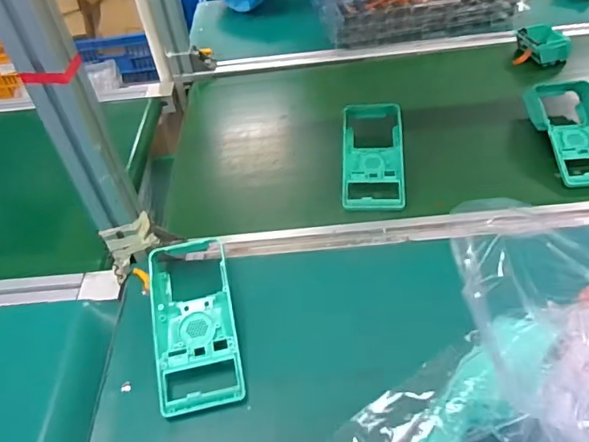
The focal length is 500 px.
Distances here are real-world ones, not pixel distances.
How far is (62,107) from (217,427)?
0.325m

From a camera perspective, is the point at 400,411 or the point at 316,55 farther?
the point at 316,55

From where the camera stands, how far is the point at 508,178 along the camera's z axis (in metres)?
0.691

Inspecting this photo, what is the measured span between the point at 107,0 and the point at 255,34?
1132mm

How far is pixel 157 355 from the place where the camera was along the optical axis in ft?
1.658

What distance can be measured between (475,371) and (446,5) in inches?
30.97

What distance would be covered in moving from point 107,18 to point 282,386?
6.175 ft

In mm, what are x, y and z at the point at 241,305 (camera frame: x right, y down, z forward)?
(-57, 90, 558)

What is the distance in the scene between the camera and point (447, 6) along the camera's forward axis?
92.6 centimetres

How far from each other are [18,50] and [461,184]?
21.81 inches

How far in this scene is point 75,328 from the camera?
23.55 inches

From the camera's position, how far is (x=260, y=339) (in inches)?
20.92

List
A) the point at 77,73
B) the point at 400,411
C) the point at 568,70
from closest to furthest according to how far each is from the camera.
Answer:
the point at 400,411, the point at 77,73, the point at 568,70

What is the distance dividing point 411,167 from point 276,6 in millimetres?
609

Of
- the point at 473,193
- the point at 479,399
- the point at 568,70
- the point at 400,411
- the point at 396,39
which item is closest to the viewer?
the point at 479,399

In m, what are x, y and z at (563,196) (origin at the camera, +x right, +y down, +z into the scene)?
(0.350, -0.032, 0.651)

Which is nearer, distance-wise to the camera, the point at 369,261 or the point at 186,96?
the point at 369,261

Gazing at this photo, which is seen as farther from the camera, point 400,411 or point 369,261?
point 369,261

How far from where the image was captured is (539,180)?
2.219ft

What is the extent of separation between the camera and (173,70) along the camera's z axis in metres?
0.924

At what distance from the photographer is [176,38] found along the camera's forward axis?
888 millimetres

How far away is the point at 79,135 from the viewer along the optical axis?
0.482 m

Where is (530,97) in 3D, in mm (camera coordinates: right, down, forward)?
(350, -184, 733)
